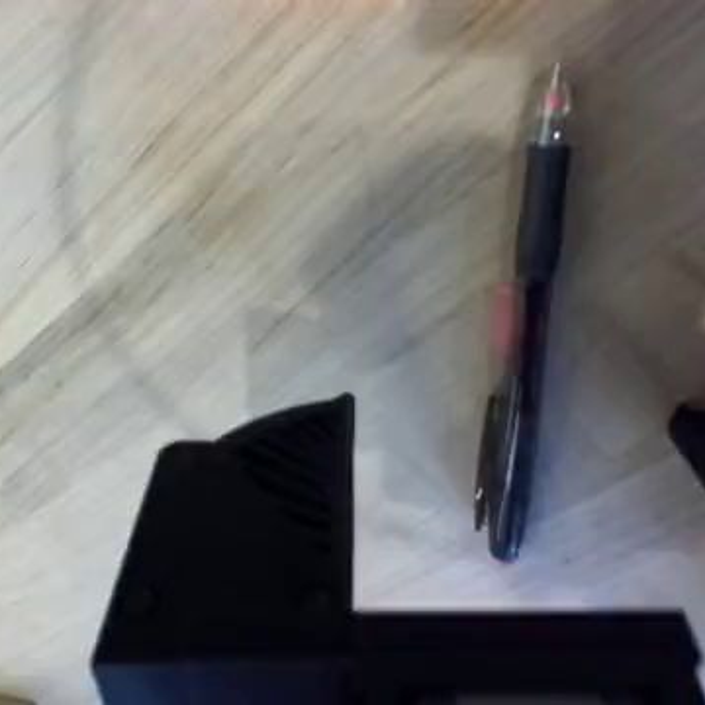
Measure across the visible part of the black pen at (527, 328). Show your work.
True size ≈ 13.9 cm
Opposite edges: (492, 552), (566, 82)
Apparent size = √((566 − 492)² + (552 − 82)²) = 476 px
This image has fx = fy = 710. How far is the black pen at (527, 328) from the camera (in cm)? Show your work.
Depth = focal length × true size / apparent size = 710 × 13.9 / 476 = 20.7 cm
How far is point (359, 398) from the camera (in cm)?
22.2
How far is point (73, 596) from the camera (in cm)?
27.6
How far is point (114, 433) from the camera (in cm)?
24.3
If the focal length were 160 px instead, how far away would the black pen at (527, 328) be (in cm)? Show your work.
Depth = focal length × true size / apparent size = 160 × 13.9 / 476 = 4.7 cm
